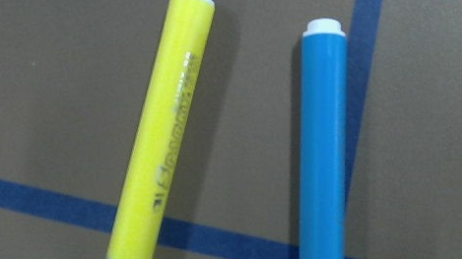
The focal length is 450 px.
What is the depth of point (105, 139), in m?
0.16
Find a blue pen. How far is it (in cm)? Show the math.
Location: (324, 44)
Edge pixels: (301, 178), (343, 178)
Apparent size = 343 - 301 = 42 px
Physical size: about 1.4 cm
Depth = focal length * physical size / apparent size = 450 * 1.4 / 42 = 15.0 cm
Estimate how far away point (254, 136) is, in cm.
16.4
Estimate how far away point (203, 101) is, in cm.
16.5
